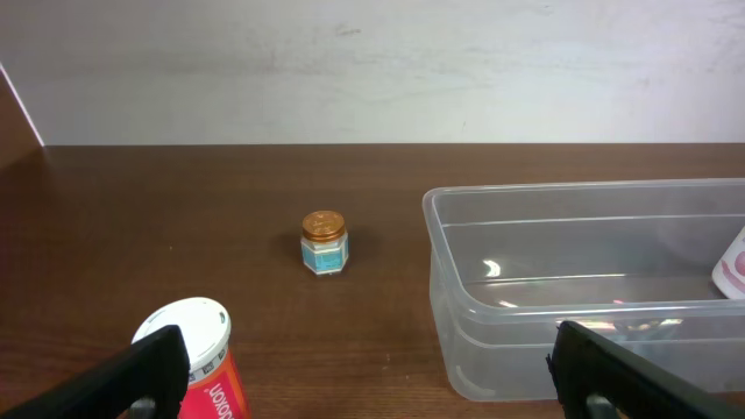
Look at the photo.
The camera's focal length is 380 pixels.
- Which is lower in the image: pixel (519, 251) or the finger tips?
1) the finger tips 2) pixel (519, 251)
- 1
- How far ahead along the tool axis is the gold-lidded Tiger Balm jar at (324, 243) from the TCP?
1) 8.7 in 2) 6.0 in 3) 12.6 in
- 1
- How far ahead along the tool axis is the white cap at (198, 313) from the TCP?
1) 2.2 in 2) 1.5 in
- 1
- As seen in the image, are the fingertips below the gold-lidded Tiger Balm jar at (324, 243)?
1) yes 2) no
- 1
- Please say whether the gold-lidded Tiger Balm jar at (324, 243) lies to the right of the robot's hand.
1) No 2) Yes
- 1
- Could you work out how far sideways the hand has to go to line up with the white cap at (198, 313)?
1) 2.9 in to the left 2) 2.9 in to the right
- 1
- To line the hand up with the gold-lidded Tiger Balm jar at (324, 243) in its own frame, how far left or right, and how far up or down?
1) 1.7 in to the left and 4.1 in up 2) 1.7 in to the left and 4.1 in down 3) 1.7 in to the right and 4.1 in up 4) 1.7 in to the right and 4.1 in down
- 2
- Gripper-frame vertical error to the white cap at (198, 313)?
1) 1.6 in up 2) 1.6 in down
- 2
